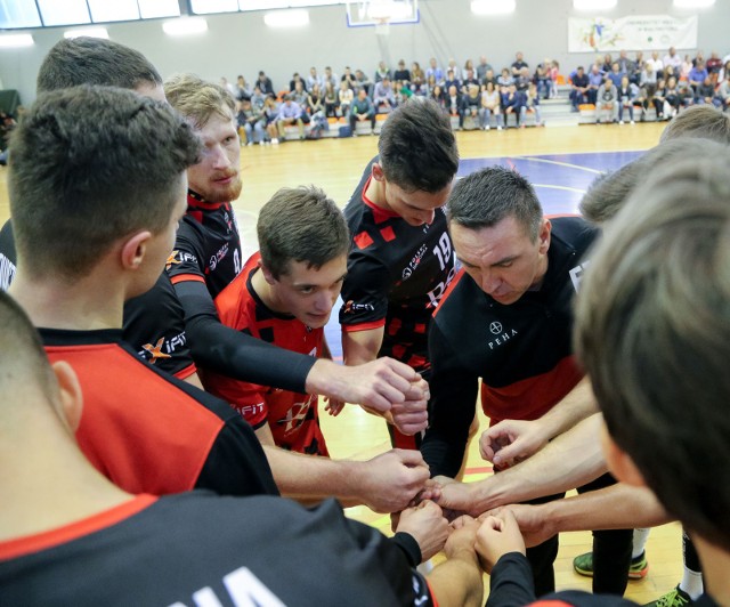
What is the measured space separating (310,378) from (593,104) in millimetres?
22409

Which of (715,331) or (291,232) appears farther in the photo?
(291,232)

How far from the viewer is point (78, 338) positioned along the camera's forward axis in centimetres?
138

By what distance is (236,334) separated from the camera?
7.29 feet

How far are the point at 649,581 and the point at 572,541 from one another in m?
0.47

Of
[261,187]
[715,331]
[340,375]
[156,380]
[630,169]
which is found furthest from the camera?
[261,187]

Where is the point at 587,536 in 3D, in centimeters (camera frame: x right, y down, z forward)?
(140, 146, 369)

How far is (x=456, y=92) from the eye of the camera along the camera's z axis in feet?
69.5

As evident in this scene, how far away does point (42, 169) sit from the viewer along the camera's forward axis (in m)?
1.38

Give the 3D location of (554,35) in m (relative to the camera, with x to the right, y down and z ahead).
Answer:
(7.65, -10.77, 23.69)

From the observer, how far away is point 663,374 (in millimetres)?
779

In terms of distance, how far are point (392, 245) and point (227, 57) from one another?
927 inches

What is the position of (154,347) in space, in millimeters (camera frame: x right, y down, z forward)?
(-656, 137, 1835)

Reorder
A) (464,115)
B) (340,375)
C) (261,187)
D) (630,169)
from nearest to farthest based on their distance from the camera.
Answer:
1. (340,375)
2. (630,169)
3. (261,187)
4. (464,115)

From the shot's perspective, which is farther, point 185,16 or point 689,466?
point 185,16

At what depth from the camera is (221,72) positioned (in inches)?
954

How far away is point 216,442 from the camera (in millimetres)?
1368

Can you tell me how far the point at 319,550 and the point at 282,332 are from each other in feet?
5.40

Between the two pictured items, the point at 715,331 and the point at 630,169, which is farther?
the point at 630,169

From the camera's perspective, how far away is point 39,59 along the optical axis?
950 inches

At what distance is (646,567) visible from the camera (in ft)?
11.2

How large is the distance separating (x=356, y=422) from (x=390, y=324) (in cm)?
143

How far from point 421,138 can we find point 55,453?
2.50 metres
